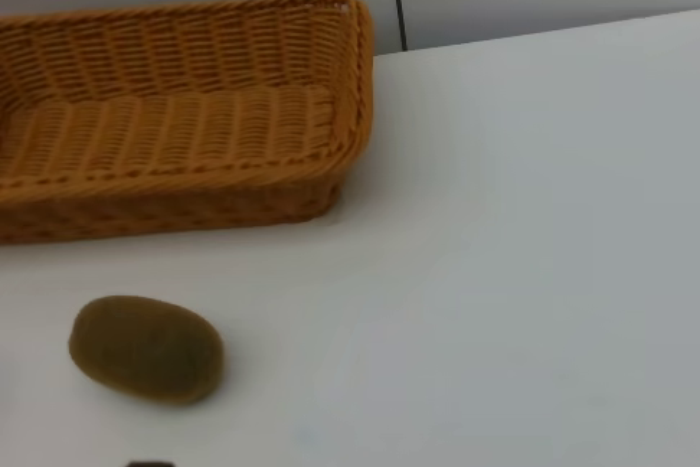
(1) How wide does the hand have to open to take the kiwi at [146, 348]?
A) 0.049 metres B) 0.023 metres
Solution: A) 0.049 metres
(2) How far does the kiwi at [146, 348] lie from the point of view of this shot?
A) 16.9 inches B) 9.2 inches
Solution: A) 16.9 inches
